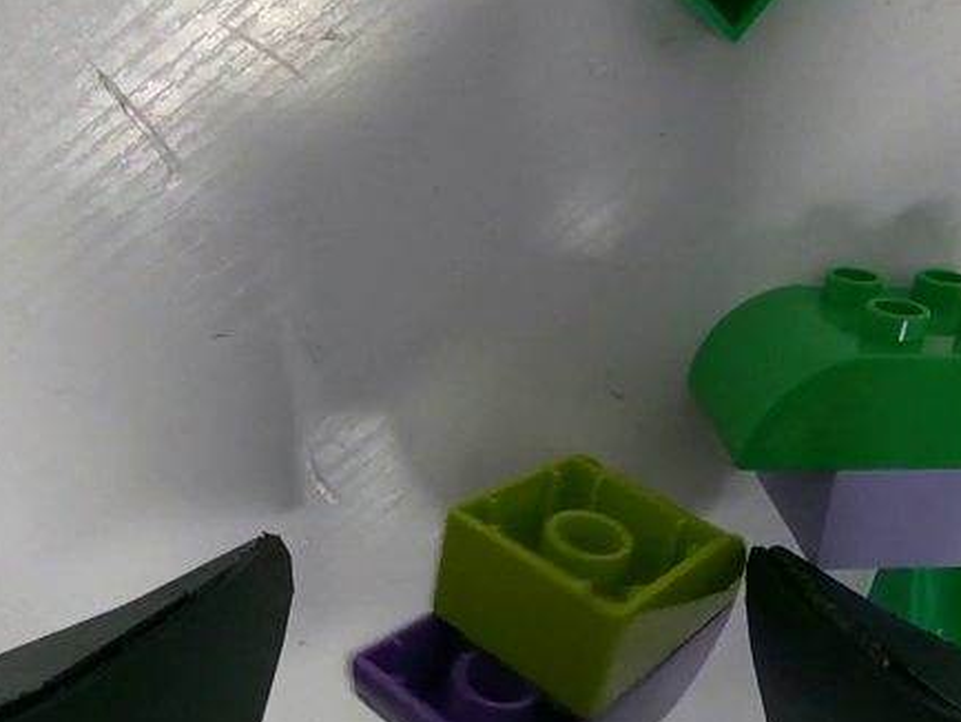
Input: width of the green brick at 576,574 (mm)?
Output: Looks like 40 mm.
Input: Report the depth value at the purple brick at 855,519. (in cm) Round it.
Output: Estimated at 14 cm.
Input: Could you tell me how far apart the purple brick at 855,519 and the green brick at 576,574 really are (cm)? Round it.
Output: Best guess: 5 cm.
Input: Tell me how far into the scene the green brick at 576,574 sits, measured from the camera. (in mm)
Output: Roughly 127 mm from the viewpoint.
